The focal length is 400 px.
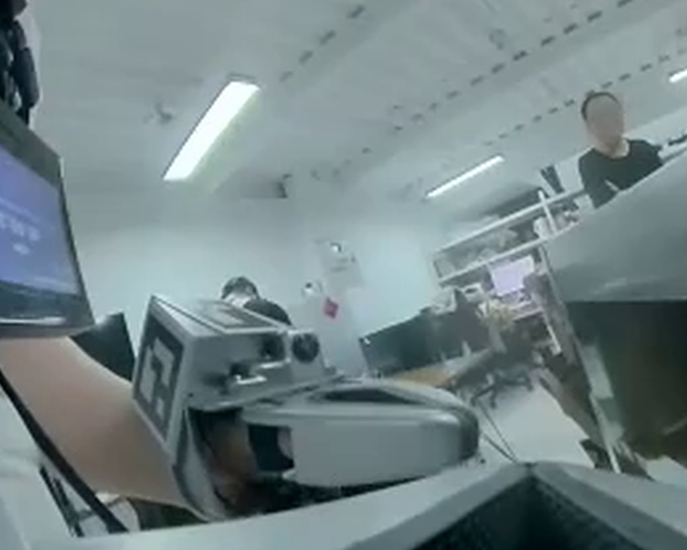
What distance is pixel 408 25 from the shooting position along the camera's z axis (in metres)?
2.621

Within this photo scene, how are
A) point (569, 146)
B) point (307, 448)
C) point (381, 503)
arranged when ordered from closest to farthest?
point (381, 503), point (307, 448), point (569, 146)

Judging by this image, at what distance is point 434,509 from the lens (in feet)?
0.267

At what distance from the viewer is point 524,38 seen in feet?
9.326

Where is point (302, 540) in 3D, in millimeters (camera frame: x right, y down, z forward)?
(-12, 51, 76)

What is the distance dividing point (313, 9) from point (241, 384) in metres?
2.789

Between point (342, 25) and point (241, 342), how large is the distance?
9.571 ft

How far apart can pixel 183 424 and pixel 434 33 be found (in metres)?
3.219

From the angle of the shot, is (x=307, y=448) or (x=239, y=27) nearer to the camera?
(x=307, y=448)

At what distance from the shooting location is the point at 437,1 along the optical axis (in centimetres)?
238.6

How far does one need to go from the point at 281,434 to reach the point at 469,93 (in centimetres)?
403.8

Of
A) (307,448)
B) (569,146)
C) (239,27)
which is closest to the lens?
(307,448)

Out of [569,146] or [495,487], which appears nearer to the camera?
[495,487]

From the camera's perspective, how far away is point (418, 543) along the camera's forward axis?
71mm

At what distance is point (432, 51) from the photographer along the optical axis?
9.701 ft

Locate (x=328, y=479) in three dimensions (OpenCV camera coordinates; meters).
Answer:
(-0.009, 0.069, 0.136)

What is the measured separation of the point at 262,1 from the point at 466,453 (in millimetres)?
2760

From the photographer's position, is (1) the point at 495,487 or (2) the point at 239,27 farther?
(2) the point at 239,27

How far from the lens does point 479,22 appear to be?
2.620m

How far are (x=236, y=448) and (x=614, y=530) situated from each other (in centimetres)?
14.5

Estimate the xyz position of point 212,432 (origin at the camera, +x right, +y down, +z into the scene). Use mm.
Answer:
(-57, 64, 177)

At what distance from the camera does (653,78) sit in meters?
3.057

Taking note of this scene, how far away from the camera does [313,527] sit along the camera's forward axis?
0.080 m
